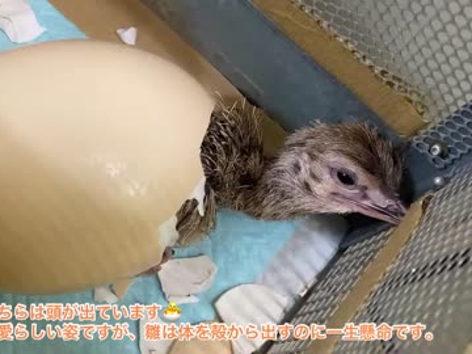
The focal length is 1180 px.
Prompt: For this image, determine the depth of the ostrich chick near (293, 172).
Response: Around 568 mm.

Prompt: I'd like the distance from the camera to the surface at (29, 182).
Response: The depth is 470 mm.

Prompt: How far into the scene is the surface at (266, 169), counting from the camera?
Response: Somewhere near 576 mm.

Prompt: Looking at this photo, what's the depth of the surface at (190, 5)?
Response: It's about 588 mm away.

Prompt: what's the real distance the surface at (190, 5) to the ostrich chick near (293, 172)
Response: It comes to 99 mm.

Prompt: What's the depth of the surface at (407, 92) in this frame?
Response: Its depth is about 537 mm.

